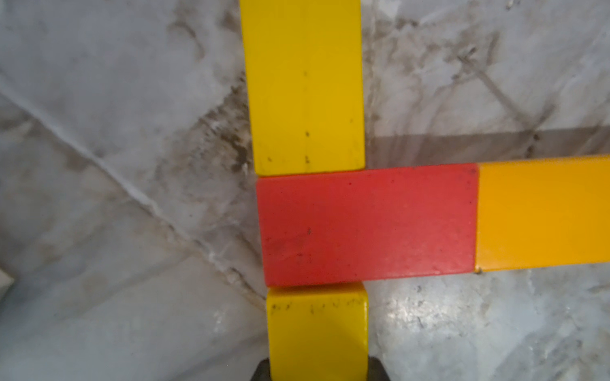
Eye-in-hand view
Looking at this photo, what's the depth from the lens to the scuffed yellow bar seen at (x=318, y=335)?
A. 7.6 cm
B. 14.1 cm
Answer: A.
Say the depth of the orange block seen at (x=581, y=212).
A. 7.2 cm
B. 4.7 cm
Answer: A.
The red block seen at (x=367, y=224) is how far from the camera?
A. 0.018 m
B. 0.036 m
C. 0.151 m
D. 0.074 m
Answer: D.
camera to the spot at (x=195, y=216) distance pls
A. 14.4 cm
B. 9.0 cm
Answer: B.
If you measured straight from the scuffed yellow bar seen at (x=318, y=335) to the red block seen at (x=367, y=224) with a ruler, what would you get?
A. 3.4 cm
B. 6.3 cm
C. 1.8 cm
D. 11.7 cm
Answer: A.
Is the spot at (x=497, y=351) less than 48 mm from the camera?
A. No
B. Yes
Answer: A.
